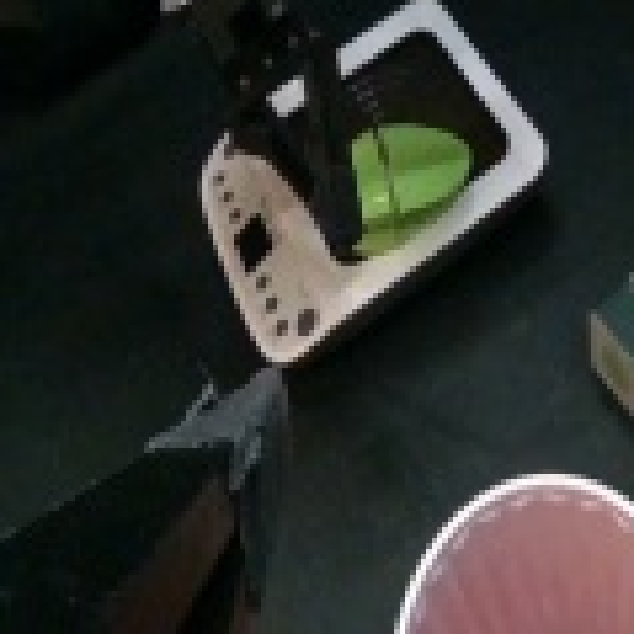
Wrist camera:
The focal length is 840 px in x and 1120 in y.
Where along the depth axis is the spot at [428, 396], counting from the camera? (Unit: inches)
Approximately 17.8 inches.
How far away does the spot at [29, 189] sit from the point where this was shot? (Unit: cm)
Approximately 64.7 centimetres.
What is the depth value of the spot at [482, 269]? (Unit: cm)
Approximately 48.2 centimetres.
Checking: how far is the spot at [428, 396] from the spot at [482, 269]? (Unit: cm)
Approximately 7.1 centimetres.
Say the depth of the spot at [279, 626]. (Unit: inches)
Approximately 16.3 inches.
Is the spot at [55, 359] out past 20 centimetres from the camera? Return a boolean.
True
